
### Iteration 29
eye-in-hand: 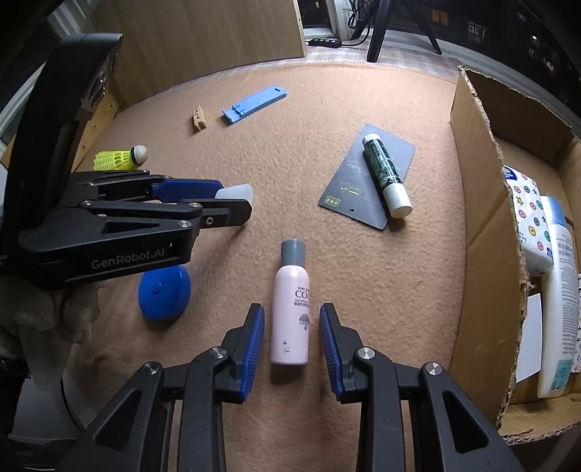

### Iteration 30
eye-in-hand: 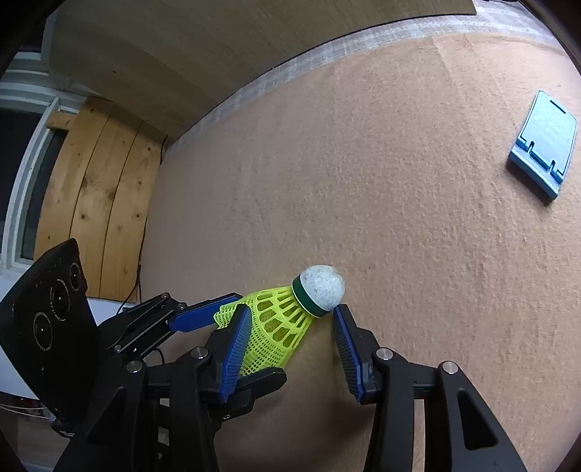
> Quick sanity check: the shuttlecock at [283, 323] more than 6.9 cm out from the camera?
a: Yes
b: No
a
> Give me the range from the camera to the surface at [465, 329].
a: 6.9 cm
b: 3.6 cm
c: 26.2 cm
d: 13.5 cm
a
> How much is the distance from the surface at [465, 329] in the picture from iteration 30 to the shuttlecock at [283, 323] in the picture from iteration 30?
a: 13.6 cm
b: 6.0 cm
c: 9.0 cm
c
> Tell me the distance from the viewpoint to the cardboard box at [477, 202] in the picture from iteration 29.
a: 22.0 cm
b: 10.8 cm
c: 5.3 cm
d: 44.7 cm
b
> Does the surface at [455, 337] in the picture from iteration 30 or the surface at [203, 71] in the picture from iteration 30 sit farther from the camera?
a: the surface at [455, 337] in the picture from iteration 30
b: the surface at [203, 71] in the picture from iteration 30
b
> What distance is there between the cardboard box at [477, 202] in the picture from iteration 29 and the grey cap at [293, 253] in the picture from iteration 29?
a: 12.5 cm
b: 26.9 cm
a
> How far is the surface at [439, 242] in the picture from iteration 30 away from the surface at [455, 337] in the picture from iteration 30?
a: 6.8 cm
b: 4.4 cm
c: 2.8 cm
b
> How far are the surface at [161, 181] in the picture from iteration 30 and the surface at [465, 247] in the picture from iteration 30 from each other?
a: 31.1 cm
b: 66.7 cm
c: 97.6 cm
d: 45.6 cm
d
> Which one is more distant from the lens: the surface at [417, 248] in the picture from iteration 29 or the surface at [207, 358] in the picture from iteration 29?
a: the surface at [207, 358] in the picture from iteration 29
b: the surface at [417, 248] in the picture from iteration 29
b
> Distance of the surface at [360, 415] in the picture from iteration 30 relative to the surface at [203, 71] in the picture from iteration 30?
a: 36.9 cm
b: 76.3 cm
a
